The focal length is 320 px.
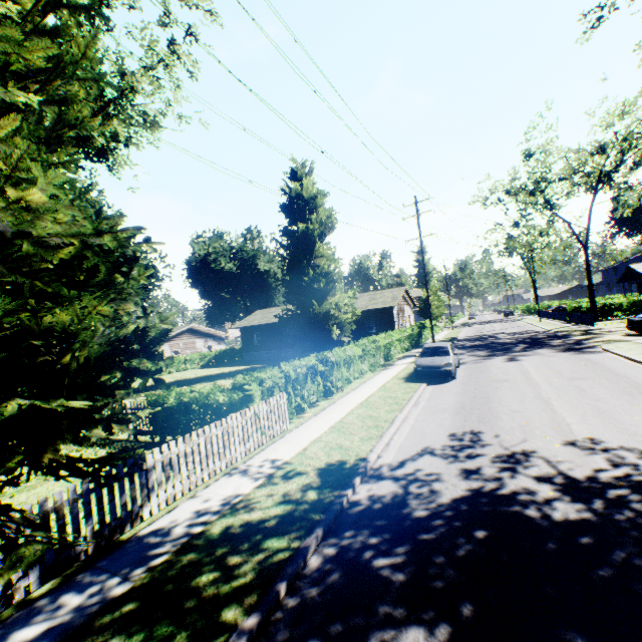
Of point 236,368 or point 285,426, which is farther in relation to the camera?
point 236,368

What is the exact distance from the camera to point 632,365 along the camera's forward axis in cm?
1418

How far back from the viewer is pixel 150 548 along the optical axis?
529 centimetres

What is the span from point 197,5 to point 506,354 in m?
25.5

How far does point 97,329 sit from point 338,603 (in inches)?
176

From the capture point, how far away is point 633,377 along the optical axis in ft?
40.2

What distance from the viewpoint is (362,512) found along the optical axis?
5762 millimetres

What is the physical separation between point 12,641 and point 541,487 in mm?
7980

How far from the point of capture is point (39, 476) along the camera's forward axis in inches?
370

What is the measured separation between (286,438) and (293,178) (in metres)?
29.1

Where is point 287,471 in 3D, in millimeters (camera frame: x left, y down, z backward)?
(785, 3526, -7496)

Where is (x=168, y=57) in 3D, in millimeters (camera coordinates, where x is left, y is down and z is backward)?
(7242, -12465, -15195)

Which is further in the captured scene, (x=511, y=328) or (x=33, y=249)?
(x=511, y=328)

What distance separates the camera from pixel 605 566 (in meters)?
3.98

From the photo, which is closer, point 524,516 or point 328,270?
point 524,516

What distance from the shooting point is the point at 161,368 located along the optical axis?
15.3 ft

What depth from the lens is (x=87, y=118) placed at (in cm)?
605

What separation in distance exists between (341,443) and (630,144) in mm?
42464

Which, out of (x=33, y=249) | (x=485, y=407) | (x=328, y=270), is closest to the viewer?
(x=33, y=249)

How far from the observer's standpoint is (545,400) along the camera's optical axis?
1073cm

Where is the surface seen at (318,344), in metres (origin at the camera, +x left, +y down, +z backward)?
(0.24, 2.30, -31.30)

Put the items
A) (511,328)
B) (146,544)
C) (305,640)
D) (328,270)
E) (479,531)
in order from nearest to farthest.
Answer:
(305,640), (479,531), (146,544), (328,270), (511,328)

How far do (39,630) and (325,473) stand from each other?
481 centimetres
